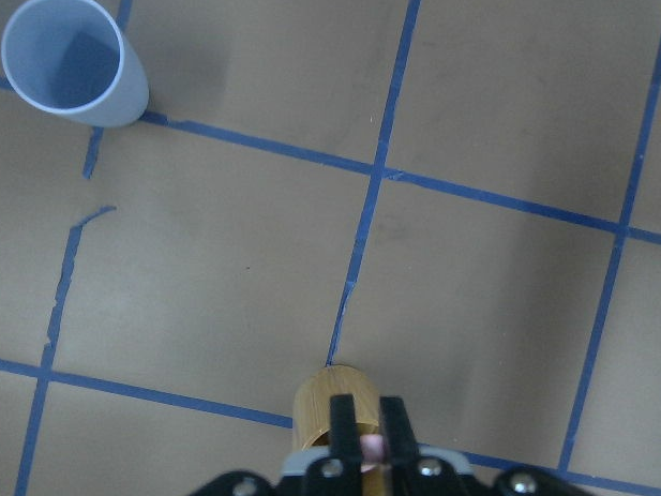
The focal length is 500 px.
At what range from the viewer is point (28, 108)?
425mm

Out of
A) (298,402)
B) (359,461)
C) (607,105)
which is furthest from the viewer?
(607,105)

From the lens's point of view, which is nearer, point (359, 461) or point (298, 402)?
point (359, 461)

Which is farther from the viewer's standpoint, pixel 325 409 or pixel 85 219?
pixel 85 219

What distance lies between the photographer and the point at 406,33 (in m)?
0.442

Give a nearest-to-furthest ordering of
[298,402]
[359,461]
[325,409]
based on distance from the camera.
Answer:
[359,461]
[325,409]
[298,402]

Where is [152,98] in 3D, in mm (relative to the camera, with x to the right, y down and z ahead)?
(-154, -130, 431)

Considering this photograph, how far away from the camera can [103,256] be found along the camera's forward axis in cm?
43.5

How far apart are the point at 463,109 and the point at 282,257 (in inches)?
8.27

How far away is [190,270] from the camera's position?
440 millimetres

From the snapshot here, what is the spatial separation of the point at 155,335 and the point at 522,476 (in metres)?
0.389

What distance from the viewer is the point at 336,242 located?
447mm

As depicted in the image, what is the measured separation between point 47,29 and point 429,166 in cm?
31.6

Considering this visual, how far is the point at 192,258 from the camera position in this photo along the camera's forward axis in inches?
17.31

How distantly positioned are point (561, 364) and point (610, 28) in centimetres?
31.3

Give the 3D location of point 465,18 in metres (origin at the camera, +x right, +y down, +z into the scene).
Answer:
(0.120, -0.205, 0.444)

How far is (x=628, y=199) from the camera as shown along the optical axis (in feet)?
1.519

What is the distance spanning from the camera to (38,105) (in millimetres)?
327

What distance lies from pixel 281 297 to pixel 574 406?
29.5 cm

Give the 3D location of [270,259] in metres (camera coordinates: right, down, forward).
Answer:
(-0.054, 0.011, 0.444)

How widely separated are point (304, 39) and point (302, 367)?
0.958ft

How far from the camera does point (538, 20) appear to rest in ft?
1.472

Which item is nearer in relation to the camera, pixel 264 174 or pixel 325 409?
pixel 325 409
